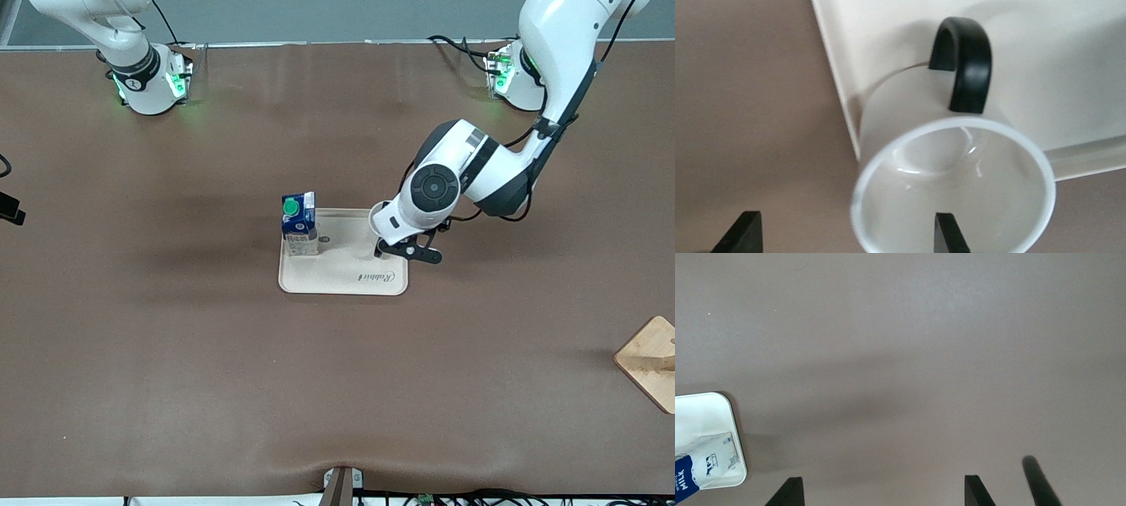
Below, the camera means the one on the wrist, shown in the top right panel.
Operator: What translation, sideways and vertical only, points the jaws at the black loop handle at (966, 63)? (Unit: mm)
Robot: 51 millimeters to the right, then 77 millimeters up
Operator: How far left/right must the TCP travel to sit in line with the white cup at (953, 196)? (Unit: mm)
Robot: 65 millimeters to the right
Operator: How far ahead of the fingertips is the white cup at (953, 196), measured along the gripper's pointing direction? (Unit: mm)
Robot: 83 millimeters
